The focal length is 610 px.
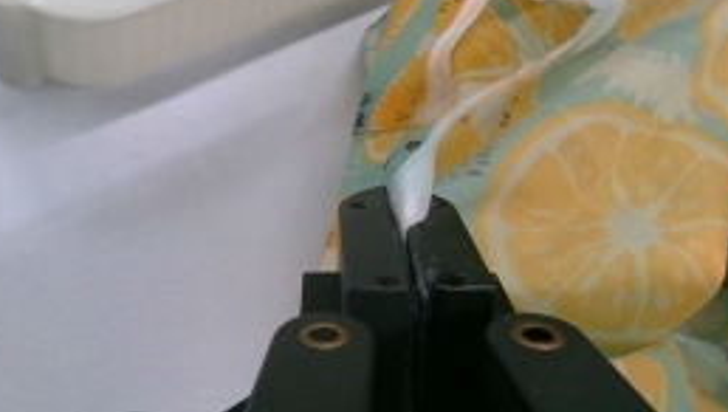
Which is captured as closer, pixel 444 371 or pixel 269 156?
pixel 444 371

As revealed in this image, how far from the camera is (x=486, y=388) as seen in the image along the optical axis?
0.075 m

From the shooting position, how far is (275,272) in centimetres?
19.9

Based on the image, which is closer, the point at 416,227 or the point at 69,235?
the point at 416,227

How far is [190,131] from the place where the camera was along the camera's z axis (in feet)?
0.701

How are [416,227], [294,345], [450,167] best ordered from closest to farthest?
[294,345]
[416,227]
[450,167]

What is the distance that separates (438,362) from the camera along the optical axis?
84 millimetres

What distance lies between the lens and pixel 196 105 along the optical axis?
0.220m

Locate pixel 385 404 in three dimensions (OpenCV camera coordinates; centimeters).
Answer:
(0.3, 2.8, 8.6)

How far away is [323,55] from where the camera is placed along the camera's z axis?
0.256 meters

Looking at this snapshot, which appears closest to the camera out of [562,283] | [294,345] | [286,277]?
[294,345]

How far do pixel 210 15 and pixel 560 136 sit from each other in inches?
5.32

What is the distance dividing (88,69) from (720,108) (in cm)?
17.8

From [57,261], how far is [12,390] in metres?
0.039

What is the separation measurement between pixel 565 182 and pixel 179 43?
145 mm

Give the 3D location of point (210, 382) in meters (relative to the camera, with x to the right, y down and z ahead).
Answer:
(-0.045, 0.051, 0.173)

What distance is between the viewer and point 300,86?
0.797 ft

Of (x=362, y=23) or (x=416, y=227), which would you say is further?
(x=362, y=23)

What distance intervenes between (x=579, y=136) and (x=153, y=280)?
126 mm

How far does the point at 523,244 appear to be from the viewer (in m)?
0.133

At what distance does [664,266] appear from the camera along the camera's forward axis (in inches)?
4.45

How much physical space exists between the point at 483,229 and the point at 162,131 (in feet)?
0.415

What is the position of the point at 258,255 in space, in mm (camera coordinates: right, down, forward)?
(-35, 16, 200)
